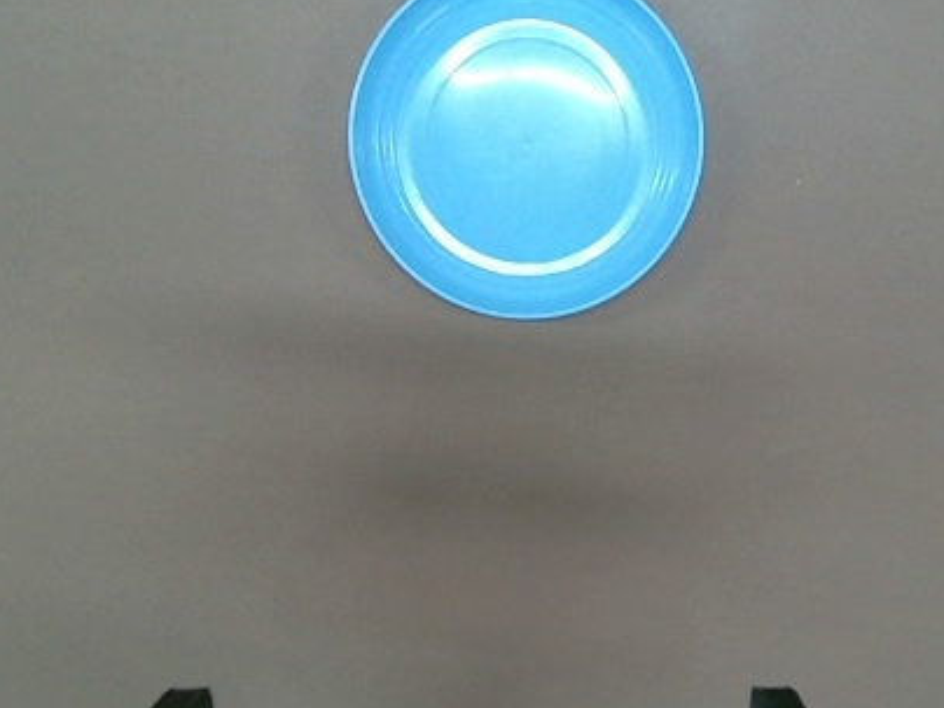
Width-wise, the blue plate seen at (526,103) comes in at 0.196 m.
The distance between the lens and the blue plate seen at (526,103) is 0.517 m.
